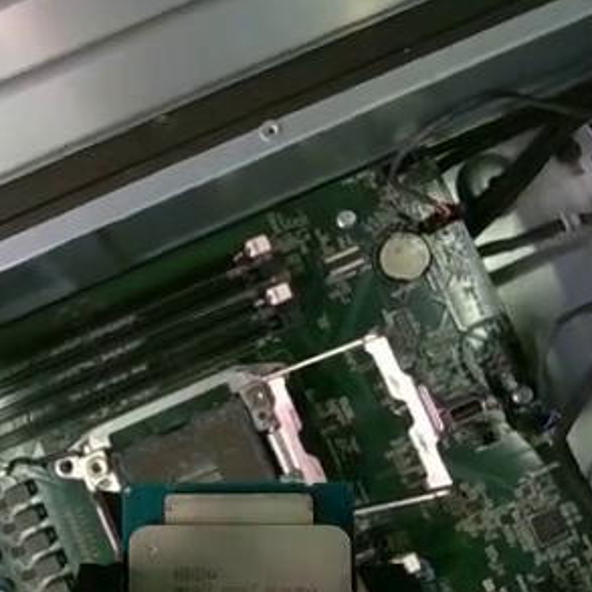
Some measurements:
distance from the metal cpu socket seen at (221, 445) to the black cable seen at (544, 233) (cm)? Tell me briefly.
About 16.7 cm apart.

